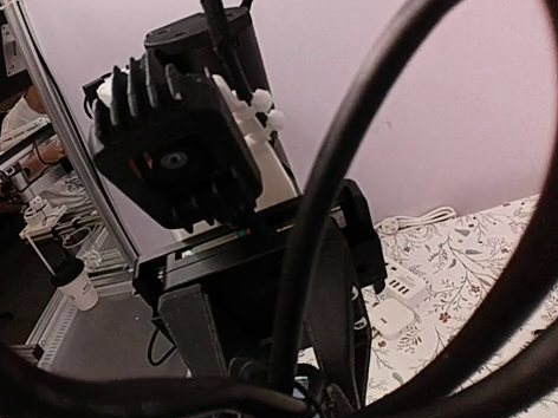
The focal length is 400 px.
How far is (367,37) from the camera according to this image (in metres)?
0.627

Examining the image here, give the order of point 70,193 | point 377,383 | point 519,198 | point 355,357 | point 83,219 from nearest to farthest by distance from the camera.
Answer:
point 355,357, point 377,383, point 519,198, point 83,219, point 70,193

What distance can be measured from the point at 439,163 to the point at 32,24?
2.718 ft

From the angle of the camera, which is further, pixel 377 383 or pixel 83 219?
pixel 83 219

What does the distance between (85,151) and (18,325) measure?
83.93 inches

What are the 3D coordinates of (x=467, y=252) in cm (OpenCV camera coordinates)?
(33.5, 7.8, 66.2)

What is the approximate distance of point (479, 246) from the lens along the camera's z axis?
662 mm

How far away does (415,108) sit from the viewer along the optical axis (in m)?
0.692

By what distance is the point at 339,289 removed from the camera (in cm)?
13.1

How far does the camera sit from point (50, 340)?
76.8 cm

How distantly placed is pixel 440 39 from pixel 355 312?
640mm

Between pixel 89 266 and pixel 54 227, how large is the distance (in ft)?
1.147

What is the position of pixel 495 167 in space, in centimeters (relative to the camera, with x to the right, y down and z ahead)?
(45.0, -8.3, 75.0)

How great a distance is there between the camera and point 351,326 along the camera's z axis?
0.416ft

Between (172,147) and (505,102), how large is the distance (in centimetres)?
77.0

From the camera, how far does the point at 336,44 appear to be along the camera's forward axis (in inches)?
24.98

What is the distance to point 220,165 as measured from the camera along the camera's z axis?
11.1cm

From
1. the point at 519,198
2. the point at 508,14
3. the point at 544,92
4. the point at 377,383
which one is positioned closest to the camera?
the point at 377,383

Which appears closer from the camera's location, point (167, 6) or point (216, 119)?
point (216, 119)

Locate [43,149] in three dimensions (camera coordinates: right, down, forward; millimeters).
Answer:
(-489, -121, 732)

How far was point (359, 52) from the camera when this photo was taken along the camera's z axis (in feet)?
2.100

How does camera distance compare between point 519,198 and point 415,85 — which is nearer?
point 415,85

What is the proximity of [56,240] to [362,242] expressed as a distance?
1.297 m
